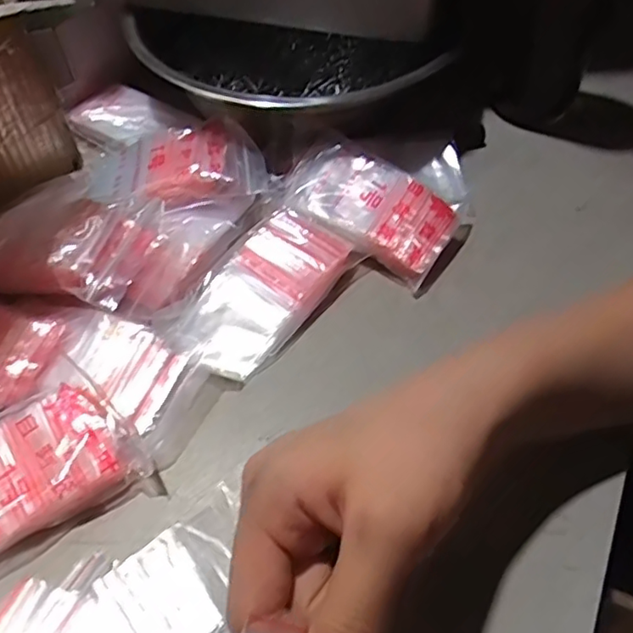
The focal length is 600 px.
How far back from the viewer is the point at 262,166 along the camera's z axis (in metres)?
0.388

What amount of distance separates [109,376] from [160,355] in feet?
0.095

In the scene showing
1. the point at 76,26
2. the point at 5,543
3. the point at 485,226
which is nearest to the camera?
the point at 5,543

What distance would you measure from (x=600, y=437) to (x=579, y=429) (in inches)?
0.66

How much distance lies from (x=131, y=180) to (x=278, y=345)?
156 millimetres

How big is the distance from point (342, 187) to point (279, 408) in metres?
0.150

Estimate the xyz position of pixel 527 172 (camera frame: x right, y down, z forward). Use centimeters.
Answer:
(16.3, -11.1, 46.1)

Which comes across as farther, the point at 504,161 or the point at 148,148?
the point at 504,161

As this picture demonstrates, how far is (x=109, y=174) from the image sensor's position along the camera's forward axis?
0.413 m

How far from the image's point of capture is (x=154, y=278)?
1.150 ft

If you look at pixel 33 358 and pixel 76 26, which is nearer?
pixel 33 358

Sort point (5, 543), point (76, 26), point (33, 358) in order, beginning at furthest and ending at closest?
point (76, 26)
point (33, 358)
point (5, 543)

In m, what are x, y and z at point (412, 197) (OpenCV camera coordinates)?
(0.061, -0.076, 0.380)

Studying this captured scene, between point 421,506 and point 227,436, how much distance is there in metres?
0.150

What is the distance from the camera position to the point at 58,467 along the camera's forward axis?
0.913ft

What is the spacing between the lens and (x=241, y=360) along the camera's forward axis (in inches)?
13.20

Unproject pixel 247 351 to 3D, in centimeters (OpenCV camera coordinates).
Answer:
(-3.9, 2.0, 33.8)

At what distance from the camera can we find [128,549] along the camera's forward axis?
0.276 metres

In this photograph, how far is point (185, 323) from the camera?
0.344 metres

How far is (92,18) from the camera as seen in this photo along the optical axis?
1.523 ft

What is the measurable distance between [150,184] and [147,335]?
112 mm

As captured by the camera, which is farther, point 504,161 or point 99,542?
point 504,161

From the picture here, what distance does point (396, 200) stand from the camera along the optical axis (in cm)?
37.8
